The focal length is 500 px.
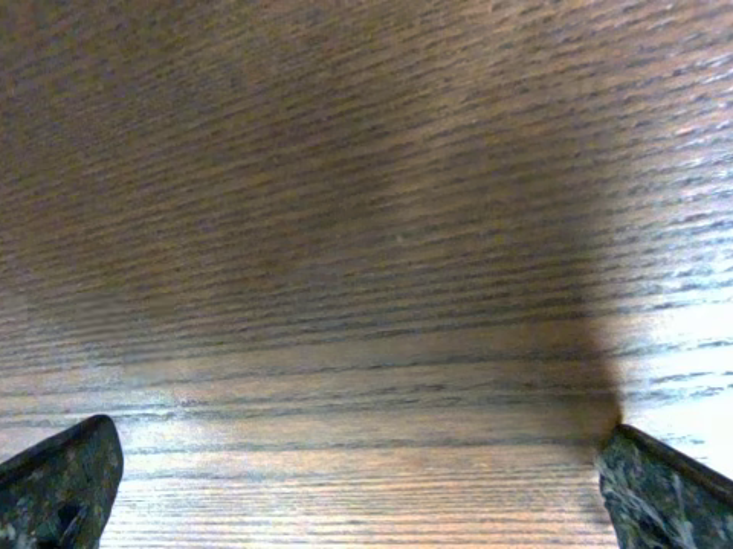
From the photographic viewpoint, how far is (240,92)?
0.311 feet

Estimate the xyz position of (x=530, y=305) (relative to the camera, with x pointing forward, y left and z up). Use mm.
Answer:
(94, -31, -6)

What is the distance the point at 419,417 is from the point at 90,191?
9.0cm

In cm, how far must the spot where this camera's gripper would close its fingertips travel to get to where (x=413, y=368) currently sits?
2.1

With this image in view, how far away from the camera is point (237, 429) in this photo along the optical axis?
12.5 centimetres

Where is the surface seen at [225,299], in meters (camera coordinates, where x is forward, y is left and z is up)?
(0.113, 0.032, -0.006)

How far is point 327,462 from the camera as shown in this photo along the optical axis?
0.121 m

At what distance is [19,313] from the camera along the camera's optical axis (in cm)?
13.3

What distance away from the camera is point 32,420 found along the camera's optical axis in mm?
147

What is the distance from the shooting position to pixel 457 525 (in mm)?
117

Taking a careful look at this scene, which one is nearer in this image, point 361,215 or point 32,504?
point 32,504

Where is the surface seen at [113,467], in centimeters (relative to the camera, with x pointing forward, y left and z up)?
(9.3, 4.8, -3.6)

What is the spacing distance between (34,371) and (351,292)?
101 mm

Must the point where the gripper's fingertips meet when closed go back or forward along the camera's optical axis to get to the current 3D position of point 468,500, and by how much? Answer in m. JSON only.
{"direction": "forward", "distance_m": 0.019}

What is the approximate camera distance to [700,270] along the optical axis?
3.29 inches

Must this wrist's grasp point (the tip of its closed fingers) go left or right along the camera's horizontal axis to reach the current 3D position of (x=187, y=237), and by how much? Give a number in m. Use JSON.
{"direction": "left", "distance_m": 0.039}

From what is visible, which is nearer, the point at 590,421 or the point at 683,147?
the point at 683,147

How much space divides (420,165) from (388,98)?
0.013m

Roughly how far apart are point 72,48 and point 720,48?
0.385 feet

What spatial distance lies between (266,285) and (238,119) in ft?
0.115

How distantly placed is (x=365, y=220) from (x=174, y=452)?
8.8 centimetres

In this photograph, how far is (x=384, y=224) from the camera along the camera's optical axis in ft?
0.316

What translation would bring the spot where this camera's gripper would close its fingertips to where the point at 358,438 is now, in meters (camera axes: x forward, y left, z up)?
(0.021, 0.002, -0.004)

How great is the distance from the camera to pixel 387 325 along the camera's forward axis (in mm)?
103
